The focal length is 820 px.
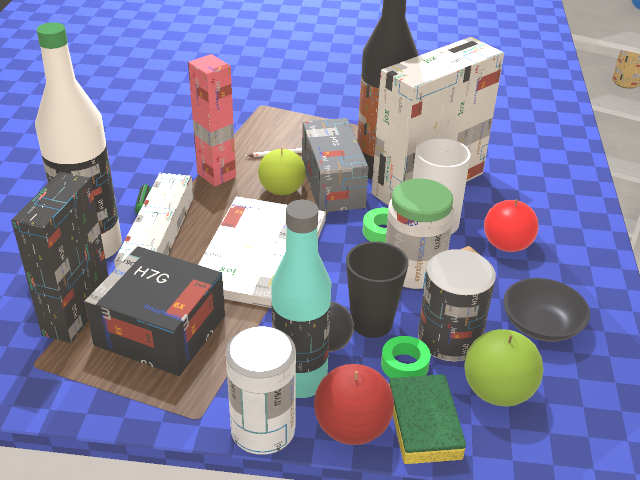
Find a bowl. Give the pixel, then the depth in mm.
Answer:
[546, 309], 995 mm

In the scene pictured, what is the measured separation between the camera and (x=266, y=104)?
4.512ft

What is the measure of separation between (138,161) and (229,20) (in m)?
0.520

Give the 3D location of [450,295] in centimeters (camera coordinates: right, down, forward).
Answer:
(13.8, 5.9, 86.6)

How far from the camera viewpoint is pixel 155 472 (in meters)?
1.905

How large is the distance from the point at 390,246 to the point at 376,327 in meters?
0.095

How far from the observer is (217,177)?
1178 mm

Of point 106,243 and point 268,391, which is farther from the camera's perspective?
point 106,243

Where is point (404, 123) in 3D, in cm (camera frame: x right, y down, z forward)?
(10.9, -15.1, 106.2)

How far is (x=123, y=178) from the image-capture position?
1.197m

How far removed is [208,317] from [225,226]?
18.9cm

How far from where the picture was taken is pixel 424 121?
106.9 centimetres

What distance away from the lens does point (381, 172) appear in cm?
114.2

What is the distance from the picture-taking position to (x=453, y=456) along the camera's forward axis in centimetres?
81.9

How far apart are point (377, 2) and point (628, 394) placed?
3.543ft

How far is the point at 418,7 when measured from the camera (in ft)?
5.592

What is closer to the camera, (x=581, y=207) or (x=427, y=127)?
(x=427, y=127)

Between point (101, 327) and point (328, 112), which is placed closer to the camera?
point (101, 327)
